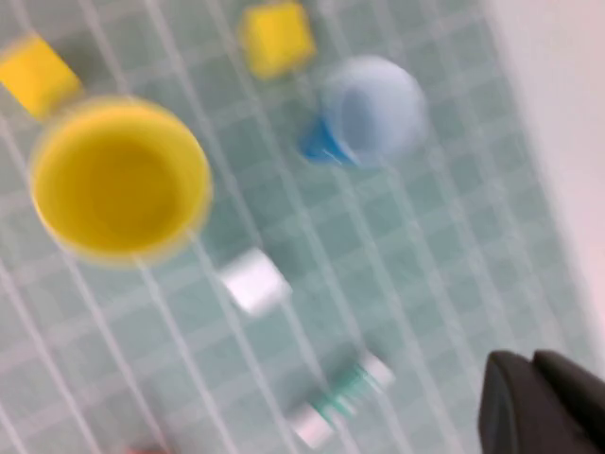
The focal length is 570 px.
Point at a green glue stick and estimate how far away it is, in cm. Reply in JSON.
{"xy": [316, 420], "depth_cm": 43.1}
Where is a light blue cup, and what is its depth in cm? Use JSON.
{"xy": [371, 122], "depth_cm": 34.4}
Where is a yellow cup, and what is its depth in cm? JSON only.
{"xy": [120, 170], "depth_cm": 35.7}
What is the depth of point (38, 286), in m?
0.389
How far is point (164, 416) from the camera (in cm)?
41.5
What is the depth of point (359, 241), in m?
0.461
